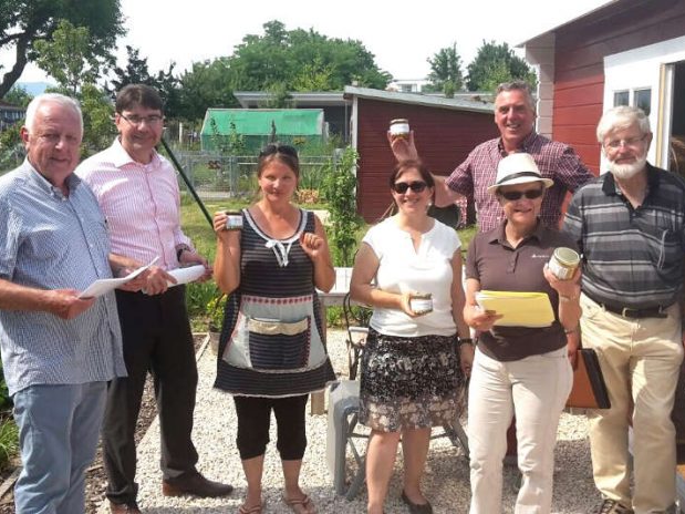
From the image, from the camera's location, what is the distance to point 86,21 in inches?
2118

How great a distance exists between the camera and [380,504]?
11.0 feet

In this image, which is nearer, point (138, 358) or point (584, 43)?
point (138, 358)

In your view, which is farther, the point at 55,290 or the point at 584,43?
the point at 584,43

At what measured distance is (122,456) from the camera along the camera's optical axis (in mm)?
3353

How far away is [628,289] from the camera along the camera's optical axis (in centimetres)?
318

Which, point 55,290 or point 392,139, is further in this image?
point 392,139

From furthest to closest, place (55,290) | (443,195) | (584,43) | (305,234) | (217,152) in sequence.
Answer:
1. (217,152)
2. (584,43)
3. (443,195)
4. (305,234)
5. (55,290)

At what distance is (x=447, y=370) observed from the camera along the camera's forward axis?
327 centimetres

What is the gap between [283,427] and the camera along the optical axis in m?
3.35

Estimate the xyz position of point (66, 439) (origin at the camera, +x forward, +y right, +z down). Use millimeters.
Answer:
(2605, -1002, 662)

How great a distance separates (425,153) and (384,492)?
14.0 m

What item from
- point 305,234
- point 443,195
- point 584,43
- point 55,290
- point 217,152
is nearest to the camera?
point 55,290

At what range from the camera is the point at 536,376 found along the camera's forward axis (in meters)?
2.94

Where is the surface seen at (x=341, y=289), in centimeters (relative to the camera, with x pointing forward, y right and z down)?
(527, -1, 24)

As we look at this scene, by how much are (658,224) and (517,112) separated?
2.96 feet

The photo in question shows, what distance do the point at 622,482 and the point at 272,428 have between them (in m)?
2.25

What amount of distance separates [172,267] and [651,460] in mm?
2398

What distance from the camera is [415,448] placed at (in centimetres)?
342

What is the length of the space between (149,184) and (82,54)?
1237cm

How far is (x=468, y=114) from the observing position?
54.9 feet

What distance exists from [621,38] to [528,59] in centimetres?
173

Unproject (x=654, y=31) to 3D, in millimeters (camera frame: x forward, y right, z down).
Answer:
(4529, 1972, -1423)
